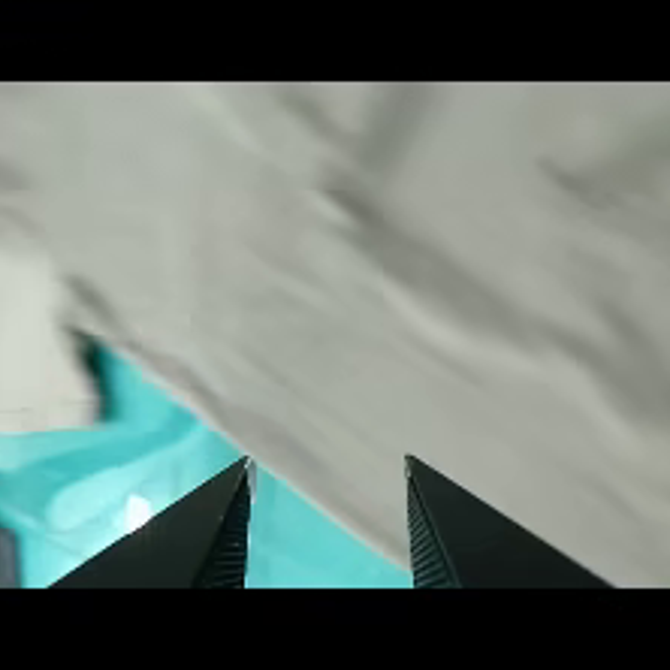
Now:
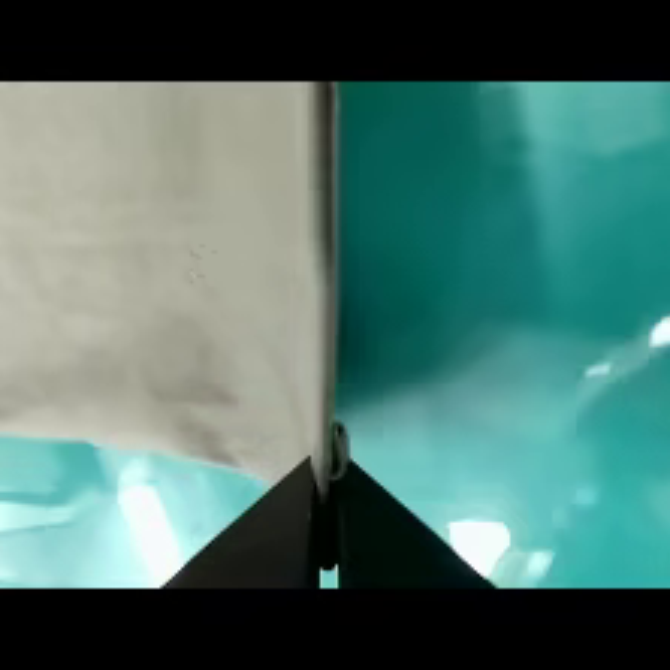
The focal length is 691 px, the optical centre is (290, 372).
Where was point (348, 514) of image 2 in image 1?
on the gripper
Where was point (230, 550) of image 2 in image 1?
on the gripper
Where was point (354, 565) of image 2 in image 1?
on the gripper
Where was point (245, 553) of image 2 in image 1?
on the gripper
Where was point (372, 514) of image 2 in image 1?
on the gripper
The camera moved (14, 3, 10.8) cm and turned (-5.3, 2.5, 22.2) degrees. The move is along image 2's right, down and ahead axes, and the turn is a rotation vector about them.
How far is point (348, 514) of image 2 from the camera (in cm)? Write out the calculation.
Same point in image 1: it moves with the camera, so can't triangulate
Depth by eye ≈ 13.6 cm
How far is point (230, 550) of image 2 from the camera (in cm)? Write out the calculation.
Same point in image 1: it moves with the camera, so can't triangulate
Depth by eye ≈ 11.7 cm
